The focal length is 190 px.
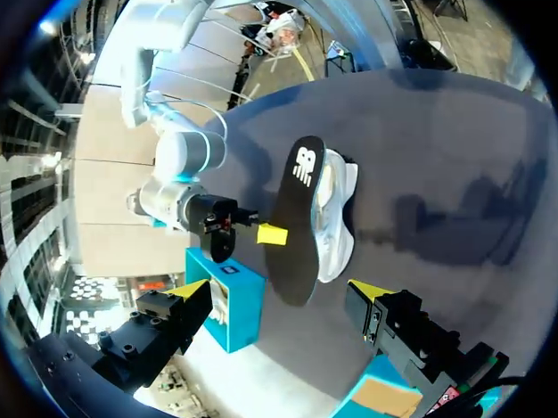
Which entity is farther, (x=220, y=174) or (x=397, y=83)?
(x=220, y=174)

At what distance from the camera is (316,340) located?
436 mm

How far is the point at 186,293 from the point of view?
0.084 meters

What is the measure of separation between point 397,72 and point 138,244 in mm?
2809

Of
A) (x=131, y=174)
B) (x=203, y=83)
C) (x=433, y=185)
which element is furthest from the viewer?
(x=203, y=83)

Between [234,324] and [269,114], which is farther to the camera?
[269,114]

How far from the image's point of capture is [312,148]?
0.849 feet

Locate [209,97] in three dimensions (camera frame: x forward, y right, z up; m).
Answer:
(1.911, -0.858, 1.372)

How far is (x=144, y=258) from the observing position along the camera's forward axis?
203.3 centimetres

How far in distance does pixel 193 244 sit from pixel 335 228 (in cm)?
90.0

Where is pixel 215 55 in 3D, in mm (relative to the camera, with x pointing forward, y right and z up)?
(1743, -828, 2001)

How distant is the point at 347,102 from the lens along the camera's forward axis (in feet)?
1.341

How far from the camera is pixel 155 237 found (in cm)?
211.9

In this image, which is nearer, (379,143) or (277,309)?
(379,143)

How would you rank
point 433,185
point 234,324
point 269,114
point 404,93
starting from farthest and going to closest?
1. point 269,114
2. point 234,324
3. point 404,93
4. point 433,185

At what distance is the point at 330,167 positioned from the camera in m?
0.349

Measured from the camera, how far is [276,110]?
0.579 meters

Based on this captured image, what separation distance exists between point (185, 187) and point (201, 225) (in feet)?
0.378

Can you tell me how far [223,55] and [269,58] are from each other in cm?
65.7

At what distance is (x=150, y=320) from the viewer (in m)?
0.056

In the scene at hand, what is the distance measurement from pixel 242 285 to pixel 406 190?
495 millimetres

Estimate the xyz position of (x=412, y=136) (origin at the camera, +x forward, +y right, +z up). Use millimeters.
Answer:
(305, 282, 155)

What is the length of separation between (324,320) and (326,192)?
33.4 cm
